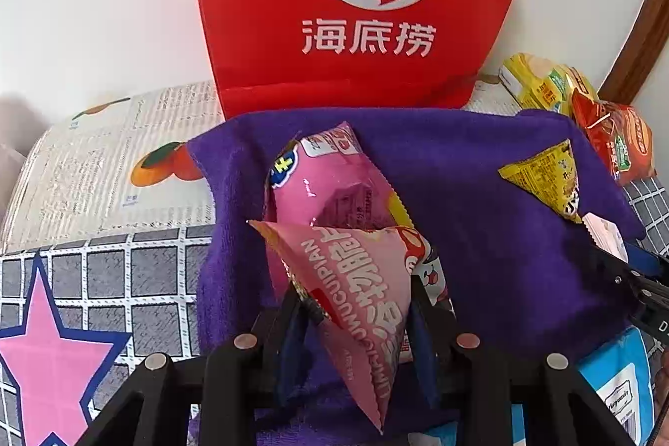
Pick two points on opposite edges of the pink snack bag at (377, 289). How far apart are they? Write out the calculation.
Actual span ≈ 3.9 cm
Edge pixels: (317, 325), (414, 268)
Apparent span = √((414 − 317)² + (325 − 268)²) = 113 px
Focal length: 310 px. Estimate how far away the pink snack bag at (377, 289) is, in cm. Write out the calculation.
Depth = focal length × actual span ÷ apparent span = 310 × 3.9 ÷ 113 = 10.7 cm
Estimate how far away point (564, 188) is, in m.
0.21
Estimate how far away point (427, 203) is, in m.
0.22
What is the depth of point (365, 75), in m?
0.22
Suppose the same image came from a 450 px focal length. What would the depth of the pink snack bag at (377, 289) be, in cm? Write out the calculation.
Depth = focal length × actual span ÷ apparent span = 450 × 3.9 ÷ 113 = 15.5 cm
